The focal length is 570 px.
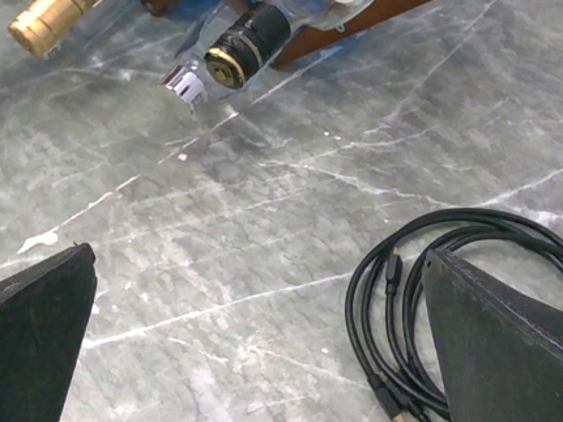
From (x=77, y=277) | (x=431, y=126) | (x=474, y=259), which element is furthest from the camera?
(x=431, y=126)

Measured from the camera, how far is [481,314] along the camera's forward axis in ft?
0.350

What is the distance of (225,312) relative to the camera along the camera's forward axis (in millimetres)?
404

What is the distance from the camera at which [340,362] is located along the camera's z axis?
14.81 inches

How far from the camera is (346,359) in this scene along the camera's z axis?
1.234 feet

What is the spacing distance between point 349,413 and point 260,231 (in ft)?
0.475

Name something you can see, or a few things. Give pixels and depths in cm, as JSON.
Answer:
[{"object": "table", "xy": [257, 272], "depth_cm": 41.6}]

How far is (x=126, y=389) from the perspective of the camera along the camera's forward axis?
386 millimetres

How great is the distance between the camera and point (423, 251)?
0.403 m

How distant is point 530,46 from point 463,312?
1.449 ft

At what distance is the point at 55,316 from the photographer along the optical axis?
4.90 inches

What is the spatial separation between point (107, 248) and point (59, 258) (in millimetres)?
324

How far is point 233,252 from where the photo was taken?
42.7cm

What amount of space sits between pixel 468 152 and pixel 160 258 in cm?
25.2

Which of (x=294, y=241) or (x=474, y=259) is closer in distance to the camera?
(x=474, y=259)

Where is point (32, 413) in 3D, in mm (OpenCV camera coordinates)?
(-50, 40, 114)

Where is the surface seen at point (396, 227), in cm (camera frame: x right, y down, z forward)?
(8.4, 1.2, 41.8)

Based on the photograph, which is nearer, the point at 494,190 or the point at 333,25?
the point at 333,25
